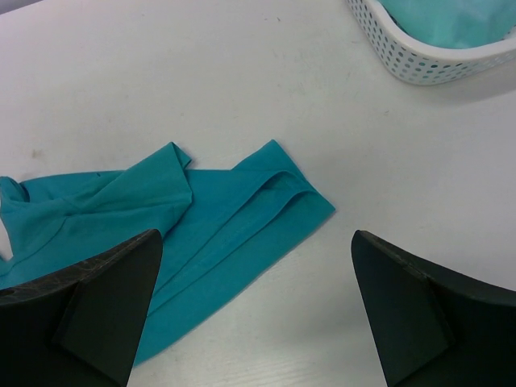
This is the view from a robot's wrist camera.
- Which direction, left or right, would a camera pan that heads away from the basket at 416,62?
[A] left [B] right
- [A]
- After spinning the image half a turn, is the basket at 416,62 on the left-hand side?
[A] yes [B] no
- [A]
